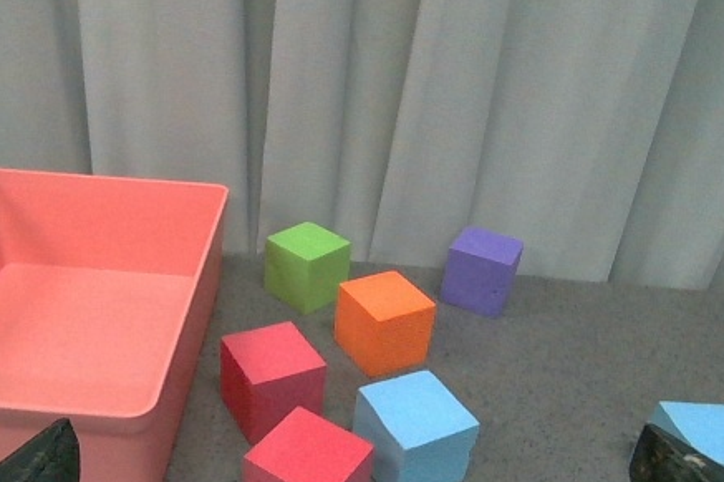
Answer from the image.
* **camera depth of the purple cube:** 63.3 centimetres
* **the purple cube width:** 6.5 centimetres
